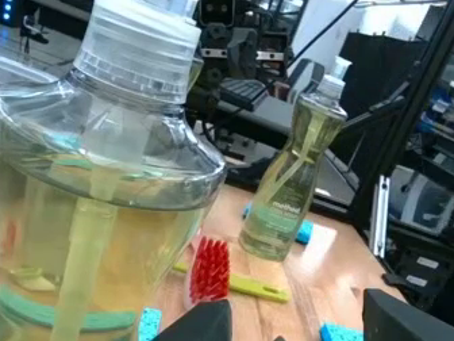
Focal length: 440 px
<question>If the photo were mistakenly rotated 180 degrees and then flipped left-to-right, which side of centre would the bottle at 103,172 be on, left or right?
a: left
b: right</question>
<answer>a</answer>
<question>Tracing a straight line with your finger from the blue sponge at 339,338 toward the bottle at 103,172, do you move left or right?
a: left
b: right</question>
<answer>a</answer>
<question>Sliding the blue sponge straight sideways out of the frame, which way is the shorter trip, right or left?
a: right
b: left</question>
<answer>a</answer>
